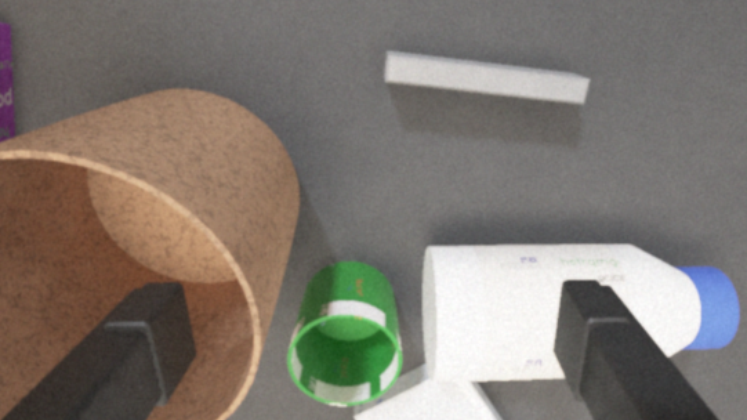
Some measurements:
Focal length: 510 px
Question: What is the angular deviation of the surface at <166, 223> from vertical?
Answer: ~90 degrees

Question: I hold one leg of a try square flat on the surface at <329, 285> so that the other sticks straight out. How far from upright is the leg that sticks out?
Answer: ~88 degrees

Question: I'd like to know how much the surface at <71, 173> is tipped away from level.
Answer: ~88 degrees

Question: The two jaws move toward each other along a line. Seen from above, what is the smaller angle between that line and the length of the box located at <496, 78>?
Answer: ~7 degrees

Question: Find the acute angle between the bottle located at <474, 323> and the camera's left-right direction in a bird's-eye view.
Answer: ~0 degrees

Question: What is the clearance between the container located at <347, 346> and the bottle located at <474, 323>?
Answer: ~1 cm

